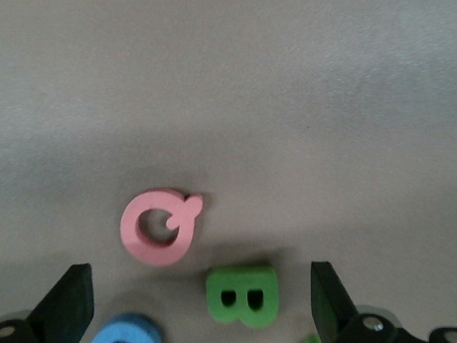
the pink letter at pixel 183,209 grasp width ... 31 millimeters.
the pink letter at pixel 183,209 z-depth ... 167 millimeters.
